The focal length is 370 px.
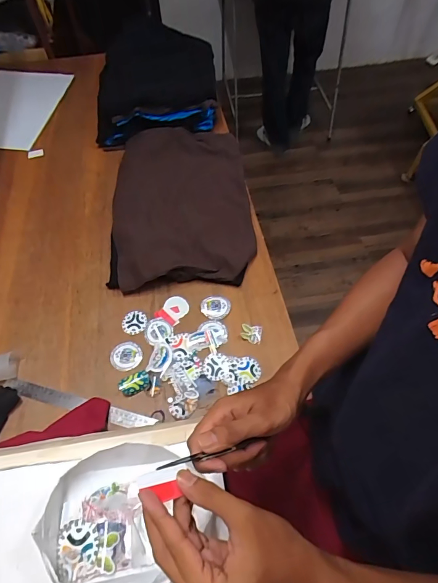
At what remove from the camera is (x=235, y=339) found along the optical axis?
783mm

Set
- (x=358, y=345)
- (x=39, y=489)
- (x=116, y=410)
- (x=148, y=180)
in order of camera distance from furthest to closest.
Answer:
(x=148, y=180) → (x=116, y=410) → (x=39, y=489) → (x=358, y=345)

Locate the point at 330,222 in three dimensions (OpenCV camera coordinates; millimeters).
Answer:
(608, -379, 2018)

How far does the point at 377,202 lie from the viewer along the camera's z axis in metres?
2.08

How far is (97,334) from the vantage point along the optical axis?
2.592ft

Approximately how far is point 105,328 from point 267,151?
5.937 feet

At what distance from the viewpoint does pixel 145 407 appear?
2.321ft

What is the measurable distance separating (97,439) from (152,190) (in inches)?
27.48

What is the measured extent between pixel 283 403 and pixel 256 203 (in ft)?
5.70

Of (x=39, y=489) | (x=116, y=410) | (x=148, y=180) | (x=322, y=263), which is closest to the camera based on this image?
(x=39, y=489)

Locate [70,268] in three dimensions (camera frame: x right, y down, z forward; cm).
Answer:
(-34.8, -5.4, 86.8)

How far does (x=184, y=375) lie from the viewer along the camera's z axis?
738mm

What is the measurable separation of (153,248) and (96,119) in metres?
0.58

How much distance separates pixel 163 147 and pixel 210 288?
480mm

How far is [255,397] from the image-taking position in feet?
1.23

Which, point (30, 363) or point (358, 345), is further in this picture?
point (30, 363)

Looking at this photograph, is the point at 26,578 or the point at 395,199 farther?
the point at 395,199

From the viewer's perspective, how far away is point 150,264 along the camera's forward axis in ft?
2.68

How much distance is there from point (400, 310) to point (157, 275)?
0.54m

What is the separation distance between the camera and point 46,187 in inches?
40.72

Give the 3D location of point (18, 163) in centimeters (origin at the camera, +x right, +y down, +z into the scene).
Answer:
(-57.3, -36.7, 105.9)

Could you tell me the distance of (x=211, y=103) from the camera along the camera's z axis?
3.525 ft

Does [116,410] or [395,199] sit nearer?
[116,410]
